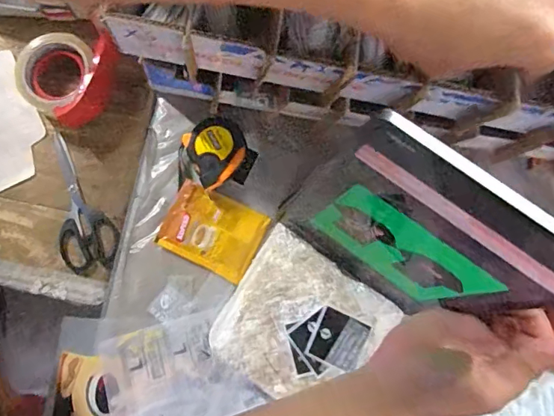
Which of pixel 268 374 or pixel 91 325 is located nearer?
pixel 268 374

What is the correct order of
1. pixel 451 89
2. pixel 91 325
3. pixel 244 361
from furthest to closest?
pixel 91 325, pixel 244 361, pixel 451 89

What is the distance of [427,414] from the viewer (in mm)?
352

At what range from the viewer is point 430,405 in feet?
1.141

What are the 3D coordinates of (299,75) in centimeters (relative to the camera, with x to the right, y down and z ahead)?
(1.8, -11.3, 39.6)

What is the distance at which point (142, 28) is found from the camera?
1.164ft

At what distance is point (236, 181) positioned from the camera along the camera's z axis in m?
0.580

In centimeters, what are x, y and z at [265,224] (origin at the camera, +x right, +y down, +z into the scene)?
(-1.6, 1.8, 57.8)

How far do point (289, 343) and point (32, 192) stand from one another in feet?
1.209

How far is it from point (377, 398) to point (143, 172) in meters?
0.359

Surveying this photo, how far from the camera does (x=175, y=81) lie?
0.452 metres

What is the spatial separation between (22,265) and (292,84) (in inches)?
15.94

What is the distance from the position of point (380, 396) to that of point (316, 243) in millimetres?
166

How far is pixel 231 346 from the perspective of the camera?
45.7cm

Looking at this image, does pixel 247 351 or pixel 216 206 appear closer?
pixel 247 351

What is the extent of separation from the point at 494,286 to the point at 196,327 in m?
0.334

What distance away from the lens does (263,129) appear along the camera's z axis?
588mm

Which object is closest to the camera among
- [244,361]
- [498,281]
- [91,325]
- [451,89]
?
[498,281]

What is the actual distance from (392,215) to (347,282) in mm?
143

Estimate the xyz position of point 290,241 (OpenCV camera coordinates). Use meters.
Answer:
(0.011, 0.031, 0.472)

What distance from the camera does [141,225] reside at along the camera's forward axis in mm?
556

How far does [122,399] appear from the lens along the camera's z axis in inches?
21.36

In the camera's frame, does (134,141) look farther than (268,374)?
Yes
